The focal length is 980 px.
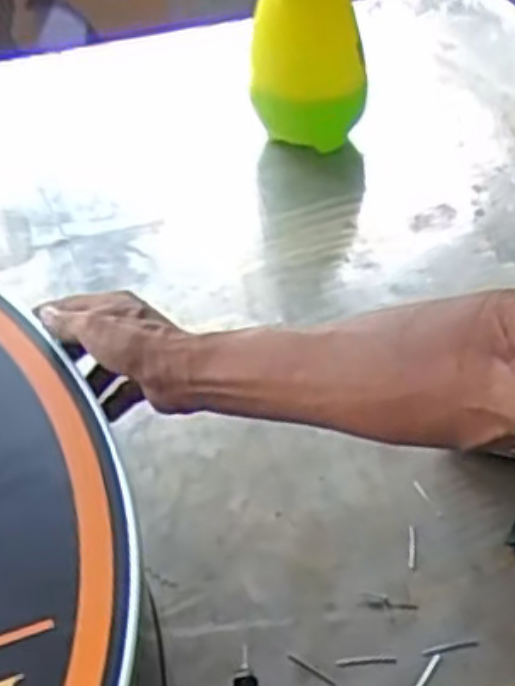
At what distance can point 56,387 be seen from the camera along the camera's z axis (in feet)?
2.194

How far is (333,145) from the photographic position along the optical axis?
1260 millimetres

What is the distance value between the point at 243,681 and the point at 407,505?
220 mm

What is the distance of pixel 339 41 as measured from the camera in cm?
125.7

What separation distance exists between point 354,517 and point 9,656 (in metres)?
0.344

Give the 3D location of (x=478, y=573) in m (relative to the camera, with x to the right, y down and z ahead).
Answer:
(0.173, 0.180, 0.744)

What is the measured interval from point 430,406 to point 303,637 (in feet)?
0.875

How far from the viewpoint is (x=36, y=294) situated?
106.6cm

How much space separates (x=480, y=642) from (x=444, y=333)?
0.294 metres

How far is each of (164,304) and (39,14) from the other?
1.294m

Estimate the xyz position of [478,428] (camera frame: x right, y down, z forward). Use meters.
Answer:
(0.117, 0.045, 0.511)

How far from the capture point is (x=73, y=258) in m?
1.088

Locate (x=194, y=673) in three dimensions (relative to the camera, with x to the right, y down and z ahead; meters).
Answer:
(-0.047, 0.237, 0.690)

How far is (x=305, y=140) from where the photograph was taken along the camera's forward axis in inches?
49.02

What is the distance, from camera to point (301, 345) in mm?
585

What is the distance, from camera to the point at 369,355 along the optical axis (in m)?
0.549

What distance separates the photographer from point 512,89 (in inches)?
55.33
